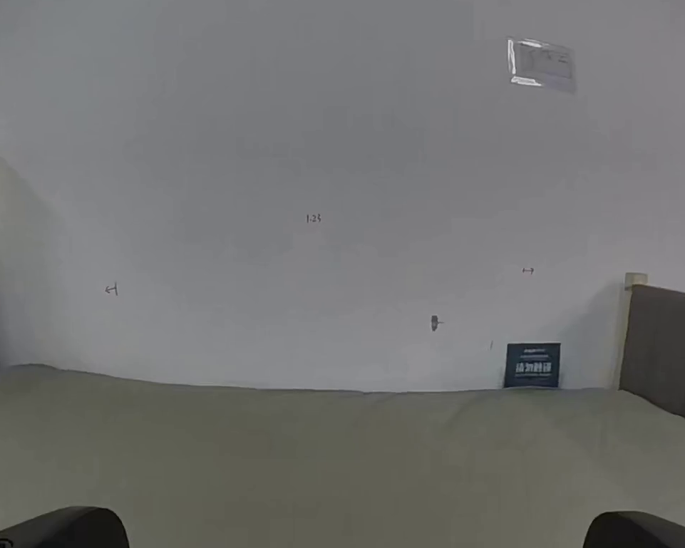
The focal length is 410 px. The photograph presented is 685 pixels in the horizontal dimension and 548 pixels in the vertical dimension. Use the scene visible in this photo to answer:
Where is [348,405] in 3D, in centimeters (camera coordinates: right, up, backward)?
(1.4, -31.8, -94.2)

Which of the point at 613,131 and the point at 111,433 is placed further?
the point at 613,131

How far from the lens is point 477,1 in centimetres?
102.6

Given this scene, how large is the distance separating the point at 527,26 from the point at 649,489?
1253 mm

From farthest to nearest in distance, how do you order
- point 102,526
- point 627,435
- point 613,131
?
point 613,131 > point 627,435 > point 102,526

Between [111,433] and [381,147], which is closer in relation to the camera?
[111,433]

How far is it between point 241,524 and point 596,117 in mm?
1366

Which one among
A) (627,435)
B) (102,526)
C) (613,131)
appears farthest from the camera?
(613,131)

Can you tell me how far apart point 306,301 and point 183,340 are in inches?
15.35

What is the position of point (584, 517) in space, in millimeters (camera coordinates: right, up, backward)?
(350, -345, -440)

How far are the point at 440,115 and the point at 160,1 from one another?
3.199 feet

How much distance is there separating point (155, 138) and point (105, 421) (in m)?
0.793

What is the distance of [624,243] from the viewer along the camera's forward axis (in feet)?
3.459

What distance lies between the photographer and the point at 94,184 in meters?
1.107

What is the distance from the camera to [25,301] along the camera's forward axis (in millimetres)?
1147

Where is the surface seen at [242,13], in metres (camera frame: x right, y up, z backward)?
(-0.305, 0.791, -1.052)

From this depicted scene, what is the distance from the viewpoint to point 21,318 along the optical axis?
115.2 centimetres

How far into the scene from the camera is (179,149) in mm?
1089

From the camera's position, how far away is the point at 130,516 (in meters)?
0.463

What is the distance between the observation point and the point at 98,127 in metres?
1.092

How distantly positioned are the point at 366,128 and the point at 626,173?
818 millimetres

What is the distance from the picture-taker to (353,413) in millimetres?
891

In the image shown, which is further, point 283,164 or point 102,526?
point 283,164
